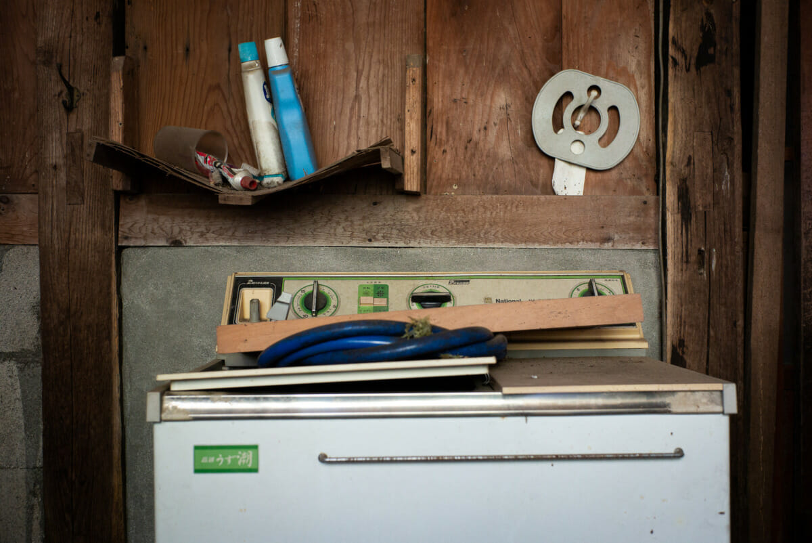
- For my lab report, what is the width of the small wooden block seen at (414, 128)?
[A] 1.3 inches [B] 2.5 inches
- A
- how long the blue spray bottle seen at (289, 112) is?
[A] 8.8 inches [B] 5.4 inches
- A
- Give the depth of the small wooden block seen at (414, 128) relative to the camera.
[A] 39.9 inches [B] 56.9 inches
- A
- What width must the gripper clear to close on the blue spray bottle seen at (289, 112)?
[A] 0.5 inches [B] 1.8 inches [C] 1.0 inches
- B
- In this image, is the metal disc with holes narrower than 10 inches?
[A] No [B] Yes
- B
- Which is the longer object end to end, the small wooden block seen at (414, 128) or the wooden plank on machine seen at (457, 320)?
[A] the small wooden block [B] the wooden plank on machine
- B
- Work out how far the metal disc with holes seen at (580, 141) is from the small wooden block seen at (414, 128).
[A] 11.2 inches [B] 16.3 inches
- A
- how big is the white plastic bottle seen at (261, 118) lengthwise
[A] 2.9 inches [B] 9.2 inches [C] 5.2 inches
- B
